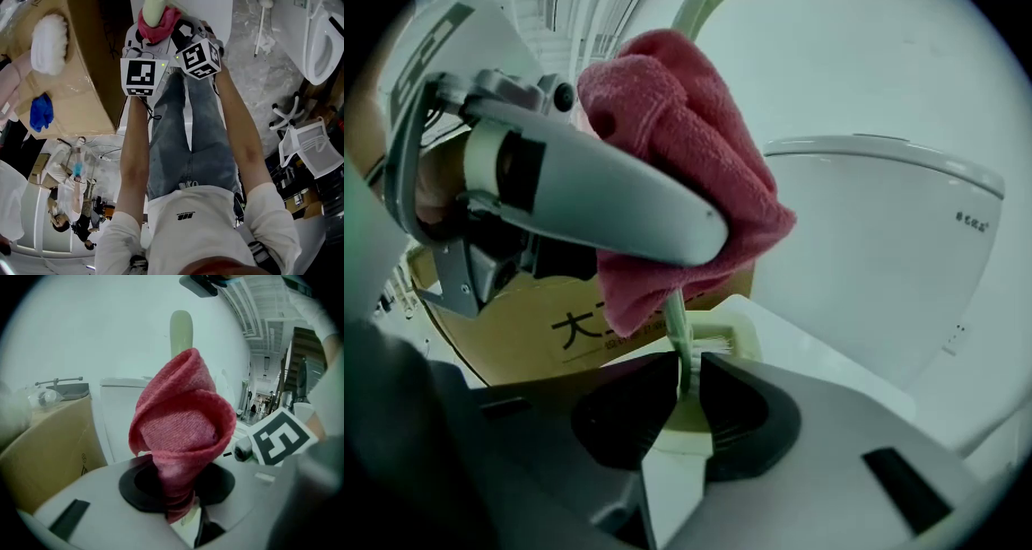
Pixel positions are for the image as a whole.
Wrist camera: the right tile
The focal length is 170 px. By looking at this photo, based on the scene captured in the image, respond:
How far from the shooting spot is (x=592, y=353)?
324mm

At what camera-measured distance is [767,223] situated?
6.8cm

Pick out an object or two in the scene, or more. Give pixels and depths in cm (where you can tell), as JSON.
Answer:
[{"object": "pale green plastic toilet brush", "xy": [678, 320], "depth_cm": 8.1}, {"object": "white ceramic toilet", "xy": [887, 246]}]

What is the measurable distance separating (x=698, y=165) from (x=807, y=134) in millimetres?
510

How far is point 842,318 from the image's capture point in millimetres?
204

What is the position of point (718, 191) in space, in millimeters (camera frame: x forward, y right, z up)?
(63, 12, 33)

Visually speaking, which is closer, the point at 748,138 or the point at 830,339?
the point at 748,138

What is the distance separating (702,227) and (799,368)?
0.249 meters

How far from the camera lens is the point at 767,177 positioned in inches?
2.84

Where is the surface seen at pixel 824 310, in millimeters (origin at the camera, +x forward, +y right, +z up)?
(228, 219, -59)

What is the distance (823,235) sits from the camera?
0.680ft

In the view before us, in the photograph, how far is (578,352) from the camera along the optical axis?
30.6cm

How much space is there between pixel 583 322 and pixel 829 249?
1.432 ft

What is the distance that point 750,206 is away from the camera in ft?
0.211

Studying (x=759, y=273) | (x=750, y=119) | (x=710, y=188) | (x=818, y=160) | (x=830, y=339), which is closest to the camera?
(x=710, y=188)

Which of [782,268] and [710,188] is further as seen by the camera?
[782,268]

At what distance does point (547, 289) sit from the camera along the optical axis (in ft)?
0.773

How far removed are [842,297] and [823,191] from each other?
15.6 centimetres
